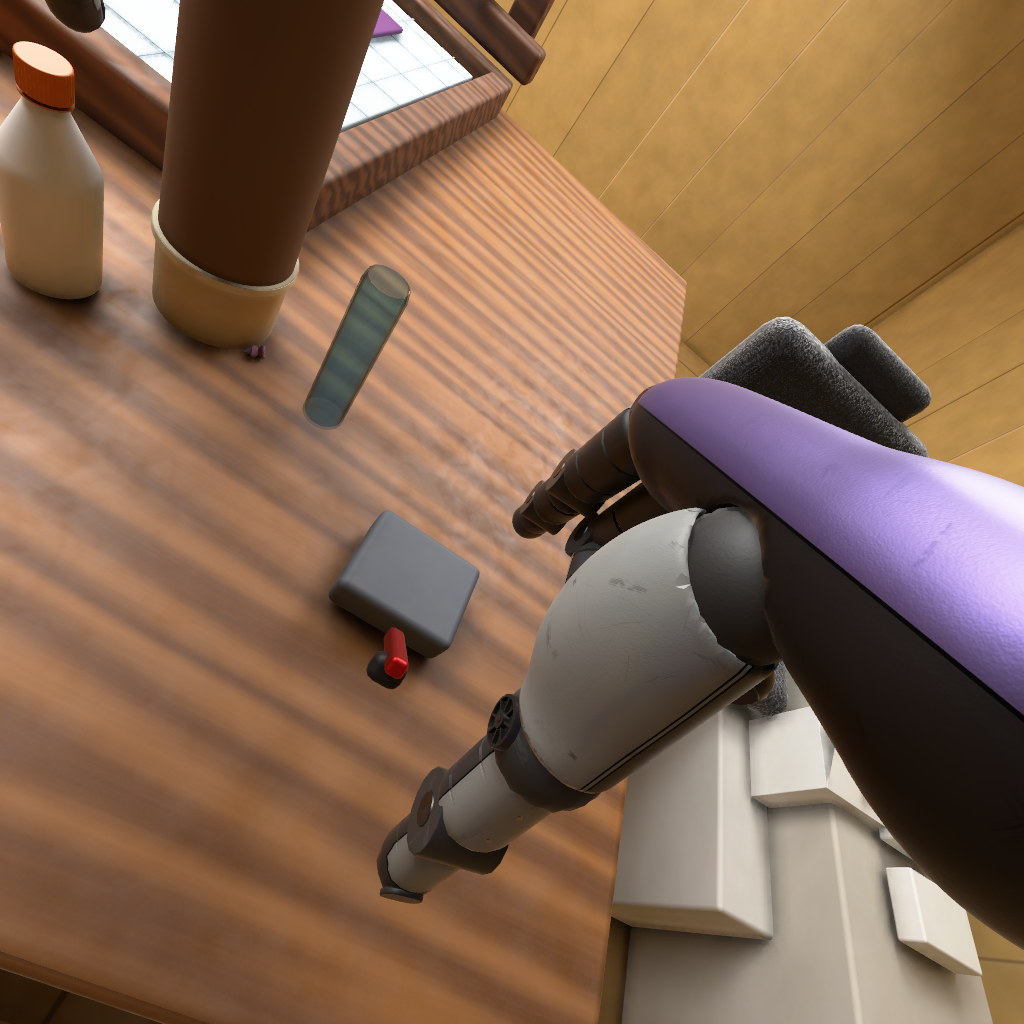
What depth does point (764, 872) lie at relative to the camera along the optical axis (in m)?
1.10

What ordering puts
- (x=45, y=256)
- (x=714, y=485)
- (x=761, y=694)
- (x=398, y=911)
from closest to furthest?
1. (x=714, y=485)
2. (x=761, y=694)
3. (x=398, y=911)
4. (x=45, y=256)

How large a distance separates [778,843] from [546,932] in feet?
3.02

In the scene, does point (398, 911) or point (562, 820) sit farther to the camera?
point (562, 820)

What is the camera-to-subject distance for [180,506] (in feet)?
1.51

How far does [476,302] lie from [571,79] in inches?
98.89

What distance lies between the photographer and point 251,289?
502 millimetres

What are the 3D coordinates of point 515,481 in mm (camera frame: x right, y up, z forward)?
(5, 41, 715)

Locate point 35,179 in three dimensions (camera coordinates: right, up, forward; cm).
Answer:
(-35.9, 25.0, 40.0)

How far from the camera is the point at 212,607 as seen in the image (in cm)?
43.5

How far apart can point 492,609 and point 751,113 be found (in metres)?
3.00

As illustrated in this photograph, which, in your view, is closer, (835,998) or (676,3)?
(835,998)

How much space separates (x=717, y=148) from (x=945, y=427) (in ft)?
5.60

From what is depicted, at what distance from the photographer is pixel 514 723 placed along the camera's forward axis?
15.8cm

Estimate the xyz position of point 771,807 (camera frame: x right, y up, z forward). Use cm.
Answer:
(57.7, -65.7, 118.1)

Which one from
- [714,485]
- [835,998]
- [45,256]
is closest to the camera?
[714,485]

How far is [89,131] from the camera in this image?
59.8 cm

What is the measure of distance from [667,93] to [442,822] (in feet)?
10.70

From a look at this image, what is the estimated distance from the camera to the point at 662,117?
2612 mm

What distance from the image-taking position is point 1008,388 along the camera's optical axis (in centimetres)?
206.5

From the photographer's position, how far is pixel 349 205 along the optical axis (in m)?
0.79

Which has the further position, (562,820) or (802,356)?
(802,356)

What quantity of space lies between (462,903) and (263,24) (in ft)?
2.13
